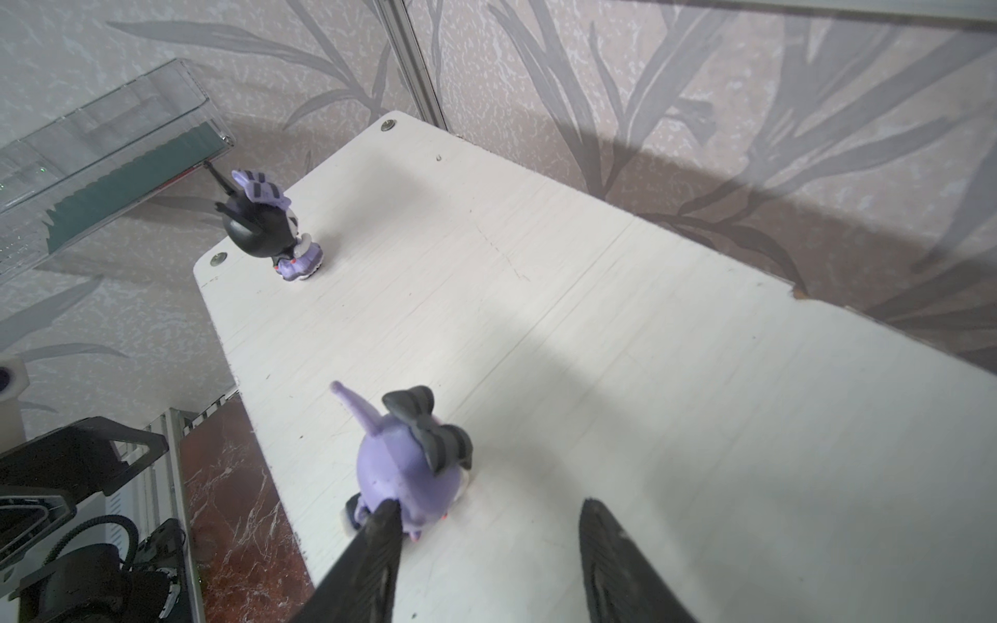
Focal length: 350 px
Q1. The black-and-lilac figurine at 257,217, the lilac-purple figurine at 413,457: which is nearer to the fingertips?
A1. the lilac-purple figurine

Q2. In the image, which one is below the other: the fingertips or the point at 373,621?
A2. the point at 373,621

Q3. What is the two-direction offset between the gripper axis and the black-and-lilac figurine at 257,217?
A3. 113 mm left / 48 mm up

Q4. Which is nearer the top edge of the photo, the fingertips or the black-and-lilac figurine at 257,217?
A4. the black-and-lilac figurine at 257,217

